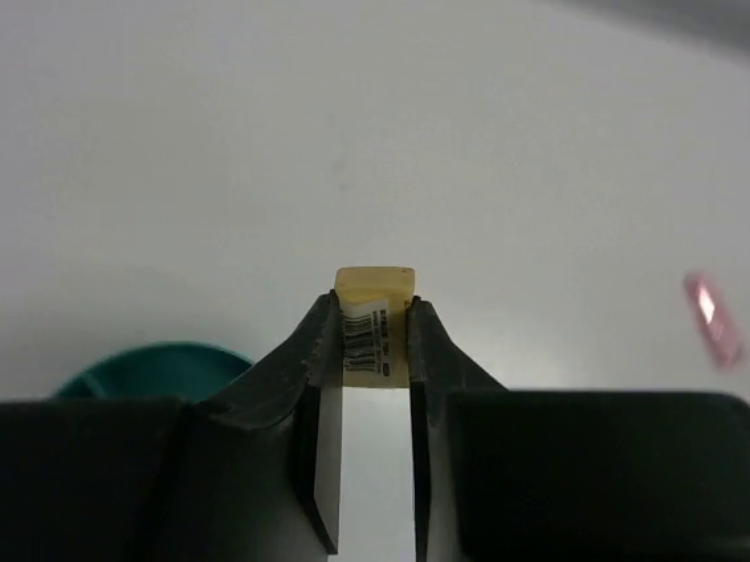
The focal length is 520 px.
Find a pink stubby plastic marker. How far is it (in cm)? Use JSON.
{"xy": [724, 341], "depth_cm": 45.8}
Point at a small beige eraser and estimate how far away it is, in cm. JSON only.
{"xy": [376, 294], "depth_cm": 13.5}
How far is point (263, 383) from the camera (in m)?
0.086
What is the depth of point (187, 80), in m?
0.399
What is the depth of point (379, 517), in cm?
36.0
